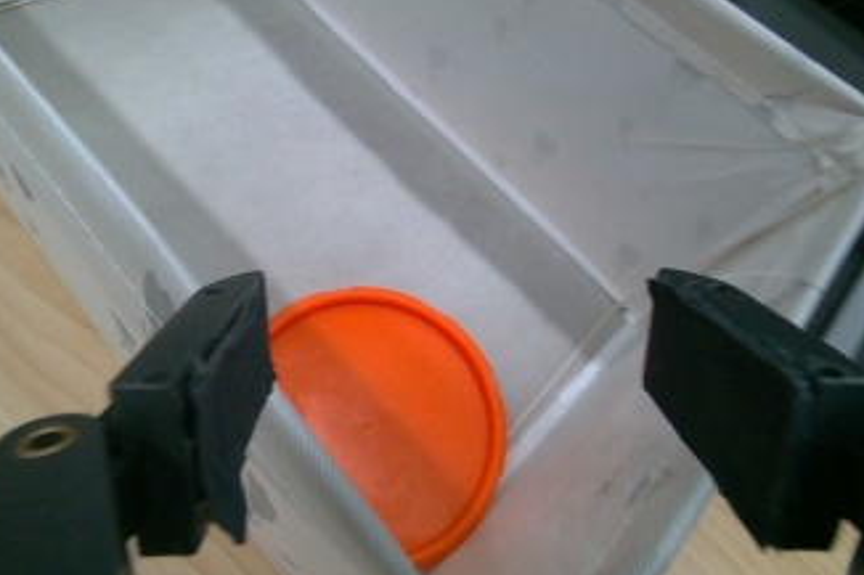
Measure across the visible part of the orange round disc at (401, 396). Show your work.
Physical size: about 14.6 cm
Edge pixels: (323, 293), (487, 511)
Size in pixels = sqrt((487 - 323)^2 + (511 - 293)^2) = 273 px
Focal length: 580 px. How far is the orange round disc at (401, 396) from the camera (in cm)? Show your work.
Distance = focal length * physical size / size in pixels = 580 * 14.6 / 273 = 31.0 cm
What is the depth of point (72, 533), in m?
0.050
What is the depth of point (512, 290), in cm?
38.4
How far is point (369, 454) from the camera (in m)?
0.302
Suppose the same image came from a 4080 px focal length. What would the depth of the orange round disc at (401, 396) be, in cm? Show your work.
Distance = focal length * physical size / size in pixels = 4080 * 14.6 / 273 = 218.2 cm
